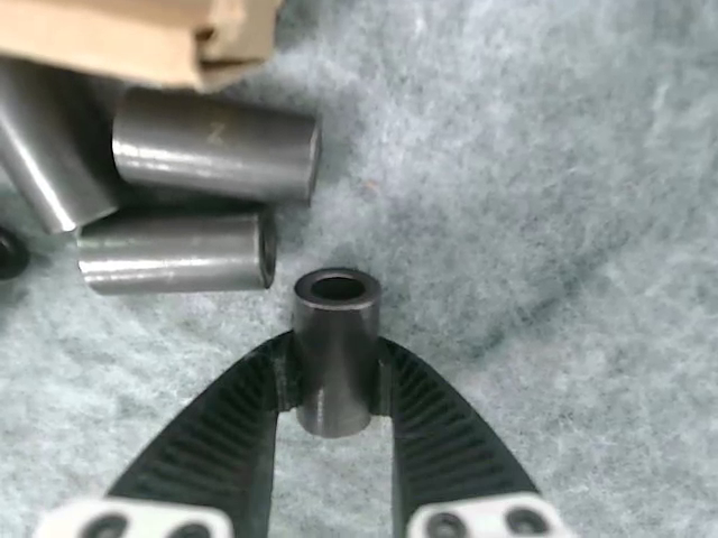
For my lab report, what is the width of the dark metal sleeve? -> It measures about 0.7 in.
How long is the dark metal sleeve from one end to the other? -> 1.5 in.
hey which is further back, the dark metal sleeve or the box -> The dark metal sleeve, by depth.
